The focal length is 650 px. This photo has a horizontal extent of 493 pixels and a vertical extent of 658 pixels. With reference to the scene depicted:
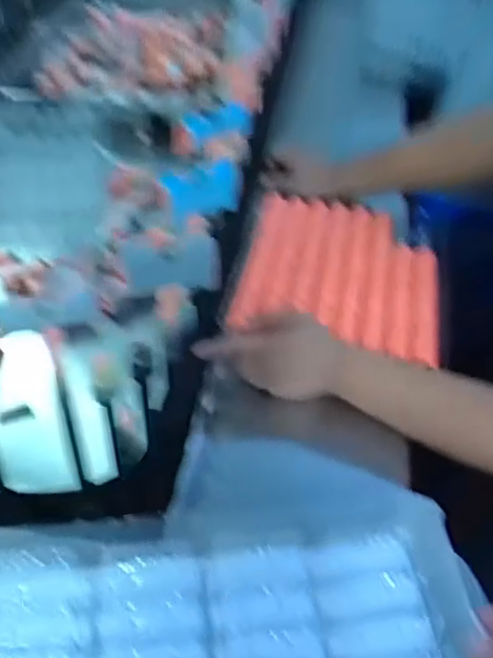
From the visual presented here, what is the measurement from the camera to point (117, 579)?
0.428 metres

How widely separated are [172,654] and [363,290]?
600mm

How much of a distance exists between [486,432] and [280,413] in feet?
0.747

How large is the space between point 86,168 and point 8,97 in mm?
207

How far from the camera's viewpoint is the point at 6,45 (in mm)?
1581

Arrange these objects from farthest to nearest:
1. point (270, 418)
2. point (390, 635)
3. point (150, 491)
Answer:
point (270, 418), point (150, 491), point (390, 635)

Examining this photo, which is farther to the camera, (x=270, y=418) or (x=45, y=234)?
(x=45, y=234)

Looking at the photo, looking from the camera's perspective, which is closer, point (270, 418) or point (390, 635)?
point (390, 635)

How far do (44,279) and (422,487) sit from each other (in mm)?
578

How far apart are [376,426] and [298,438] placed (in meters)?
0.091

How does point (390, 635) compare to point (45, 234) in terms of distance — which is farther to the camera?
point (45, 234)

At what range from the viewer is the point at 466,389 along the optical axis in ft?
2.308

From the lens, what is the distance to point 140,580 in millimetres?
430

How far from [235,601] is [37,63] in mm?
1328

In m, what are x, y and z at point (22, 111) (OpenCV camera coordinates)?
(-0.378, -0.344, 1.208)

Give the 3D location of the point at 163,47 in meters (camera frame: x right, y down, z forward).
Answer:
(-0.184, -0.584, 1.617)

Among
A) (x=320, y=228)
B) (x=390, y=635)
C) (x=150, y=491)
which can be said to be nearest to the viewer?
(x=390, y=635)

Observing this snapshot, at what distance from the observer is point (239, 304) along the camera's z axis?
2.831ft

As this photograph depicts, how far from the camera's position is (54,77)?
4.803ft

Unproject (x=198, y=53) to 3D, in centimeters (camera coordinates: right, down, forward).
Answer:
(-10.6, -56.6, 159.8)

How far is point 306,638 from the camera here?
0.415 m

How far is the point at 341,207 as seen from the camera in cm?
107.0

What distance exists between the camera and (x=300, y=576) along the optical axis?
1.446 feet
